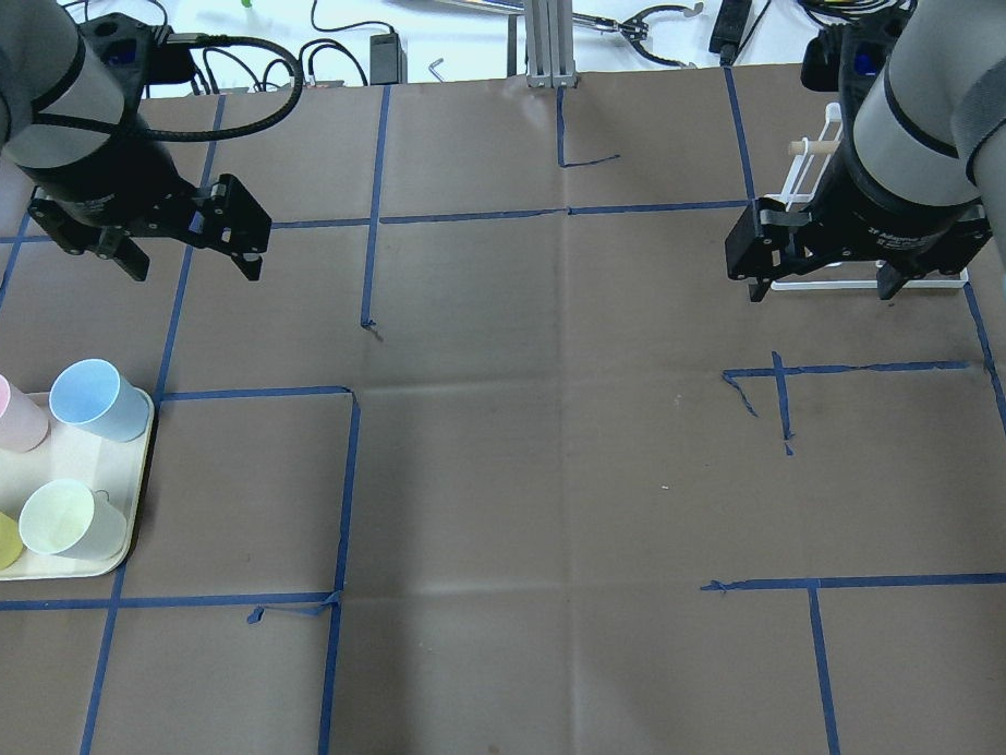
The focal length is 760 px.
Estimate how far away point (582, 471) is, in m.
0.838
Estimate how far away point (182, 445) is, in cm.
87.5
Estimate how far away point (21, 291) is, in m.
0.984
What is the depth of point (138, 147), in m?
0.462
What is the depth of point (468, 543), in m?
0.809
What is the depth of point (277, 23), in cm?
127.5
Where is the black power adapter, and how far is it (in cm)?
(388, 61), 120.3 cm
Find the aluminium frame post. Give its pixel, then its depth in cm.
(552, 63), 103.2 cm
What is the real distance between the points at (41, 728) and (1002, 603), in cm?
96.7
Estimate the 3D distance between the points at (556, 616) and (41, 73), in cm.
61.1
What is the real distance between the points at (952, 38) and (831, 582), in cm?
60.3
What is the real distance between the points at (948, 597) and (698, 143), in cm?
62.9
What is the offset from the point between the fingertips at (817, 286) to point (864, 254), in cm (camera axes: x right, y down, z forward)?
-1.7, -0.1, -12.2
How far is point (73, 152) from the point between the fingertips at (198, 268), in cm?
18.2
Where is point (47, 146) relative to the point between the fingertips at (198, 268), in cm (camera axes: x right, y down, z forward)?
0.3, -3.7, -18.6
